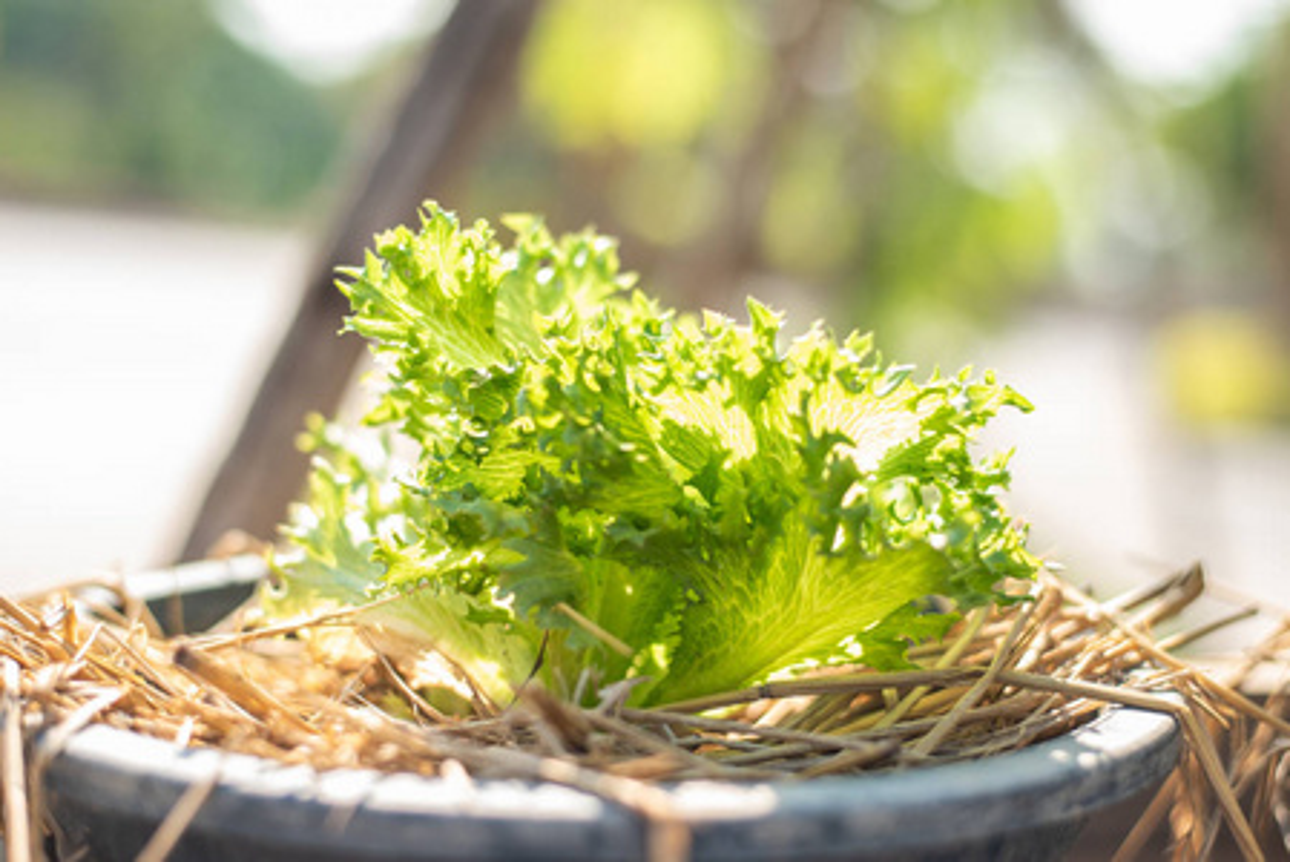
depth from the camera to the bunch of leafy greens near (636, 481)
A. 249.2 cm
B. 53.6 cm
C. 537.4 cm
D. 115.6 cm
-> B. 53.6 cm
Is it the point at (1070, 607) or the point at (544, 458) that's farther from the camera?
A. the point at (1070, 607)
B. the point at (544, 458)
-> A. the point at (1070, 607)
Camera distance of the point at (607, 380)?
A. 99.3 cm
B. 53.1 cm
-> B. 53.1 cm
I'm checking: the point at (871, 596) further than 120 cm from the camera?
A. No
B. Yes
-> A. No
